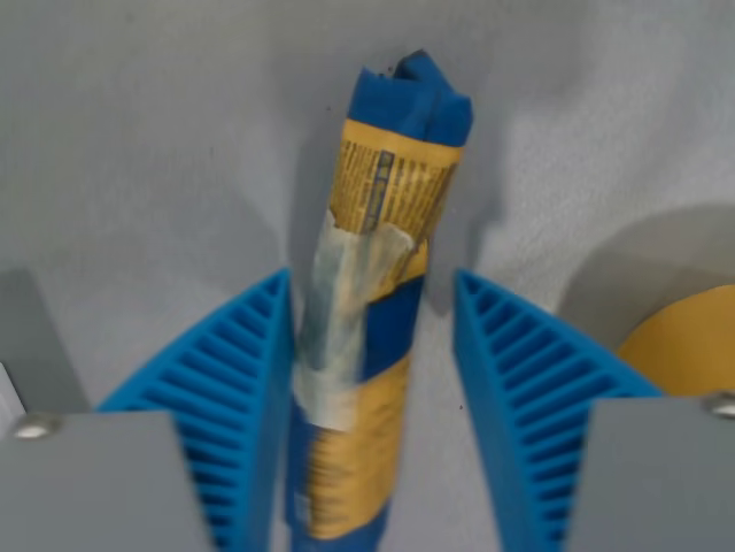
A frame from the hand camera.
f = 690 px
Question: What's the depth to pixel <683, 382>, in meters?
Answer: 0.184 meters

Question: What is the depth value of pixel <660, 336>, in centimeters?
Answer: 20.2 centimeters

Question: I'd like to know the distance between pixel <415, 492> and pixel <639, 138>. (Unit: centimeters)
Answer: 13.2 centimeters

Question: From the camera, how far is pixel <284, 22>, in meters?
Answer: 0.180 meters

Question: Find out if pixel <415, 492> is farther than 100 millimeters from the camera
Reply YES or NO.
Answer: YES

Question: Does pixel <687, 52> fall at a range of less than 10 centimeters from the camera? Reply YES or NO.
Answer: NO

